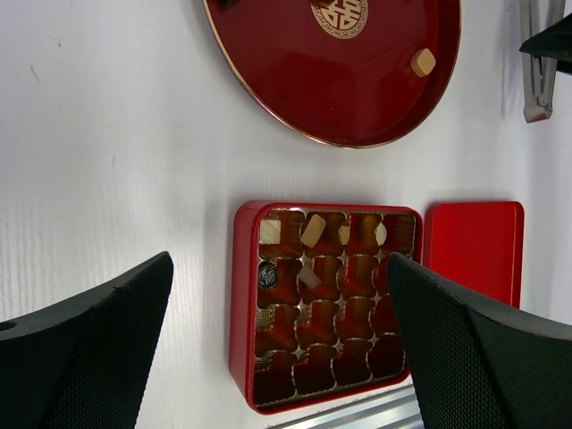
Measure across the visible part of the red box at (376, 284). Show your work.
True span ≈ 18.2 cm
Edges: (376, 206), (376, 388)
Span in the image = 388 − 206 = 182 px
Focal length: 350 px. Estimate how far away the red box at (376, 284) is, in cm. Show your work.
Depth = focal length × true span / span in the image = 350 × 18.2 / 182 = 35.0 cm
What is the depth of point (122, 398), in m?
0.102
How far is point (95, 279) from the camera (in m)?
0.285
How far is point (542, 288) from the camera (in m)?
0.550
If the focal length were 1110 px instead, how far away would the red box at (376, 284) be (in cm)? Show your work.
Depth = focal length × true span / span in the image = 1110 × 18.2 / 182 = 111.0 cm
